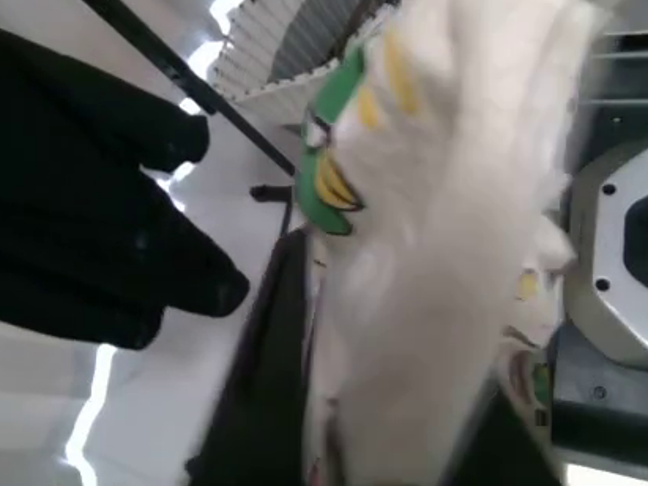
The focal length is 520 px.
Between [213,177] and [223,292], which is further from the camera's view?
[213,177]

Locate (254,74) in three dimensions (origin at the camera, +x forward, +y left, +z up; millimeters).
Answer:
(1080, 148, 353)

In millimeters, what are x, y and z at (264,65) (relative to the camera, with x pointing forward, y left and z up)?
(1097, 130, 378)

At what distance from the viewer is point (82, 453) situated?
4.504 ft

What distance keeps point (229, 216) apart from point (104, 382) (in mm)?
592

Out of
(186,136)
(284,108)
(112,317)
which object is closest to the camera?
(186,136)

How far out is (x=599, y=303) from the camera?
1.008ft

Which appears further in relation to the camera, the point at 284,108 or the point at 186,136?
the point at 284,108

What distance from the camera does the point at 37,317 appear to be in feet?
2.414

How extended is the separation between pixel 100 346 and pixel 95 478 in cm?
36.2

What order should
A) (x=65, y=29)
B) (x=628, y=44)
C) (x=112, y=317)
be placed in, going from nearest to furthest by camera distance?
(x=628, y=44) < (x=112, y=317) < (x=65, y=29)

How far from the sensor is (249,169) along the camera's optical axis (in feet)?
4.851

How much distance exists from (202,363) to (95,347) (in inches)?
14.75

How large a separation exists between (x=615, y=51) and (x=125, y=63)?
147.1 centimetres

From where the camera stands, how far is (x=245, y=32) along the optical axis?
1.036 metres

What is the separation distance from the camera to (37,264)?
649 mm

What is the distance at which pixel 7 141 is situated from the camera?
0.524 m

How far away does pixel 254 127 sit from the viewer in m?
1.034

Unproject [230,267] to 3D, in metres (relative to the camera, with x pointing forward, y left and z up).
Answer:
(0.913, 0.168, -0.044)

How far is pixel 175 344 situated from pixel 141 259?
27.26 inches

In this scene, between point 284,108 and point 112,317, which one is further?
point 284,108

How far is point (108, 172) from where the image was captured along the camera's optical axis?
1.998ft

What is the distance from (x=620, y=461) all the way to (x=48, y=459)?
57.60 inches
